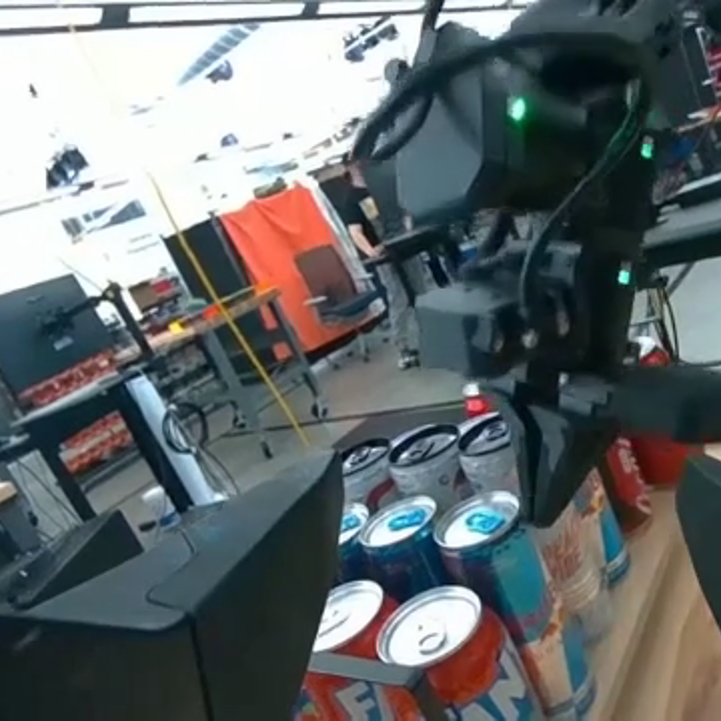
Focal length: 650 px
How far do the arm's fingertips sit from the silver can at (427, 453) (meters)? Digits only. 0.328
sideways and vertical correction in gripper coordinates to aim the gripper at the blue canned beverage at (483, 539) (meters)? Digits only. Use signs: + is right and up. [0.006, -0.149]
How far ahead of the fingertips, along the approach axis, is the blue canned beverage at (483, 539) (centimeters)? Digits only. 19.6
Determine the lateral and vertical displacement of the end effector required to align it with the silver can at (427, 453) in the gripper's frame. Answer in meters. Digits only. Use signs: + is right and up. [-0.028, -0.147]
